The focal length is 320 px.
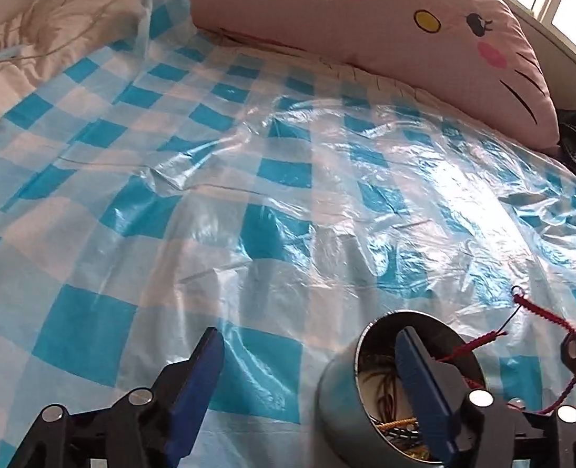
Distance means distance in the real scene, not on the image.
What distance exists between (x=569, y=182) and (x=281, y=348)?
35.05 inches

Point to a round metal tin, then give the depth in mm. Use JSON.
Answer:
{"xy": [362, 424], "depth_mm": 133}

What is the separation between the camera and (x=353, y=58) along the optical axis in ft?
2.28

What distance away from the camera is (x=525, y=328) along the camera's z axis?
23.2cm

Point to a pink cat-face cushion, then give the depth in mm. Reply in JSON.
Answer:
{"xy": [378, 13], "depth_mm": 611}

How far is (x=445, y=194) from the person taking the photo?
0.41 meters

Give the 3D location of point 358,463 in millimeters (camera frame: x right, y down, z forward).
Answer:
(38, 128, 145)

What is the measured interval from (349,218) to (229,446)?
0.22 meters

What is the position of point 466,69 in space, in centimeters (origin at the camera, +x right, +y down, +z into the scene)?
(43.3, -41.6, 63.9)

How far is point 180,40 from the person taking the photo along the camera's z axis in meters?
0.54

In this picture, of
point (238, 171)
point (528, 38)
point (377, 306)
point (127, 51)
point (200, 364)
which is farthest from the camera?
point (528, 38)

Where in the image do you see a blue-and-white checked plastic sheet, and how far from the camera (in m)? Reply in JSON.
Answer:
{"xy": [225, 203], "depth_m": 0.263}

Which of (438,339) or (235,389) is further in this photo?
(438,339)

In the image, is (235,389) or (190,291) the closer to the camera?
(235,389)

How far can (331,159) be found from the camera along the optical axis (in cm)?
38.8

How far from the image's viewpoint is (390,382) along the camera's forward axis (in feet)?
0.63

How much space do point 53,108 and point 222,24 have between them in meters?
0.51

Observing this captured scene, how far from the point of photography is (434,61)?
0.65 m

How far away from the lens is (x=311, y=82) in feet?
2.02

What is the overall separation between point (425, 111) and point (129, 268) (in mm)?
665
